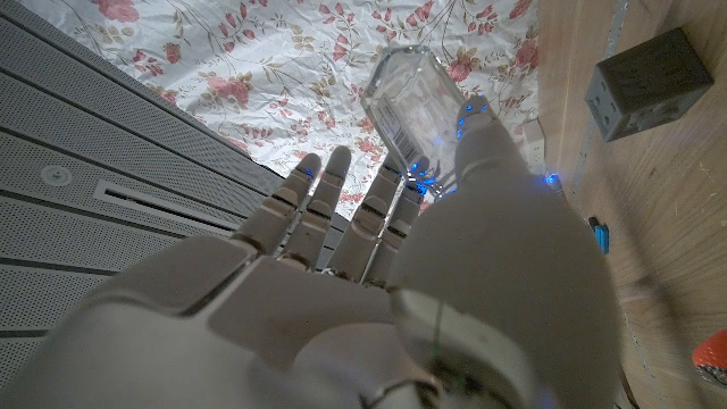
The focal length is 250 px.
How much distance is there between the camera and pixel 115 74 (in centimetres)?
117.5

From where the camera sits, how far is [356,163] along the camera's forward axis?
857 mm

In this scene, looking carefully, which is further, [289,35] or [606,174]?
[289,35]

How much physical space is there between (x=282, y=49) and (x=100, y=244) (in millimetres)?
1103

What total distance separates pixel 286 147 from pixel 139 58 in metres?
0.362

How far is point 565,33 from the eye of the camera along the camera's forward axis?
1.370 ft

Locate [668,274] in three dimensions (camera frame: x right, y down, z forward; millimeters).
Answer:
(384, 72, 324)

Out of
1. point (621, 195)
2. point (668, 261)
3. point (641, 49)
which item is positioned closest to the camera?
point (641, 49)

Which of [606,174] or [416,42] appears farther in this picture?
[416,42]

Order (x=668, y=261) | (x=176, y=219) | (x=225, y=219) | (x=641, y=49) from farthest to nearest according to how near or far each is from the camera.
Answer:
(x=225, y=219) → (x=176, y=219) → (x=668, y=261) → (x=641, y=49)

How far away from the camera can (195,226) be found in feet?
4.311

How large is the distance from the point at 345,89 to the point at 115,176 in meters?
1.160

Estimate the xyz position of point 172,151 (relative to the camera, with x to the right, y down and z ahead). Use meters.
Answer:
(-1.007, -0.292, 1.297)

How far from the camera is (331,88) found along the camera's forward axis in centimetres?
62.8

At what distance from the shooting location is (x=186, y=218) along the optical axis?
50.76 inches

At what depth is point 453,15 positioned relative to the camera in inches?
19.82

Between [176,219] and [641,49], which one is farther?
[176,219]

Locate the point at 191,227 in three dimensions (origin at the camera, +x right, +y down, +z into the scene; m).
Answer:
(-0.907, 0.070, 1.297)

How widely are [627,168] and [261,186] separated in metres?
1.717

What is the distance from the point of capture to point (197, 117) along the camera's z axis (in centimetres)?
69.5

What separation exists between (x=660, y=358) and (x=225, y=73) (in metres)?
0.988

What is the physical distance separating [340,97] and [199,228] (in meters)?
1.120

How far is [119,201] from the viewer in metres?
1.100
